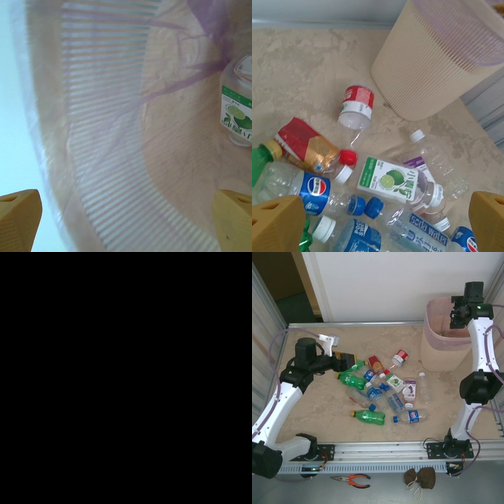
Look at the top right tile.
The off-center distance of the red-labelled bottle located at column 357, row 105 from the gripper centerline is 2.0 inches to the left.
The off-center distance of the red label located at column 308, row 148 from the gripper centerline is 4.5 inches to the left.
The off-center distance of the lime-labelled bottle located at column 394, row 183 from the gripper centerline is 0.6 inches to the right.
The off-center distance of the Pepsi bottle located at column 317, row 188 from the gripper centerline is 3.6 inches to the left.
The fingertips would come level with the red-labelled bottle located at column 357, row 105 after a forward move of 12.6 inches.
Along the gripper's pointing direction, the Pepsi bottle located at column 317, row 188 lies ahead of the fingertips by 6.5 inches.
